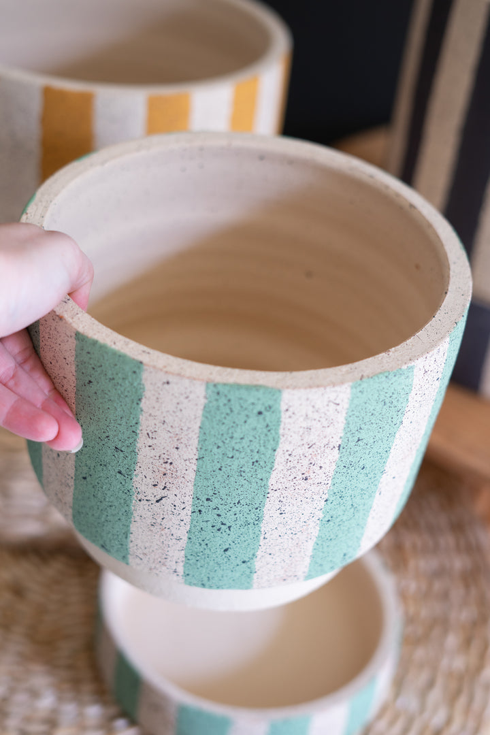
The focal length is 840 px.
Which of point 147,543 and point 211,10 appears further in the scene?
point 211,10

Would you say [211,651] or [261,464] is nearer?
[261,464]

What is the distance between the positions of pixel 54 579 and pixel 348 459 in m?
0.45

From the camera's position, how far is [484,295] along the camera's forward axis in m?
0.75

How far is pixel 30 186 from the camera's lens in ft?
2.12

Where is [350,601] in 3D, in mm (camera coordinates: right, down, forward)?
(92, 206, 735)

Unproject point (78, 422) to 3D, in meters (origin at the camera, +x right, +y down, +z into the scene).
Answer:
(-0.09, 0.03, 0.44)

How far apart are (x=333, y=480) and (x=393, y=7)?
831 mm

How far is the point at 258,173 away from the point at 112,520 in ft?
0.86

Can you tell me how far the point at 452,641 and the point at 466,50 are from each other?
506 mm

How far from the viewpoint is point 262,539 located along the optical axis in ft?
1.48

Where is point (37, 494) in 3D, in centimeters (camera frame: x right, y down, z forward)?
(-19, 12, 78)

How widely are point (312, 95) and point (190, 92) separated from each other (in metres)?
0.60

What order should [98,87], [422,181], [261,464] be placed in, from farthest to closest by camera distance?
[422,181], [98,87], [261,464]

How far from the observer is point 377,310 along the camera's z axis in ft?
1.96

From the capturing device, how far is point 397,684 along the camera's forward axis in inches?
27.8

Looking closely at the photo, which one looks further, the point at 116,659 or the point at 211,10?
the point at 211,10

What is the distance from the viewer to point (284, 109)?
1186 mm

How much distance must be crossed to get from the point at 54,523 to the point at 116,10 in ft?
1.64

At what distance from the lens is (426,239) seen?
1.70ft

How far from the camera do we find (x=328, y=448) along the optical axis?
42 cm

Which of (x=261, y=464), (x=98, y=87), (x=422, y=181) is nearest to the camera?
(x=261, y=464)

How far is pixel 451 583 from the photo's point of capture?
0.79 meters
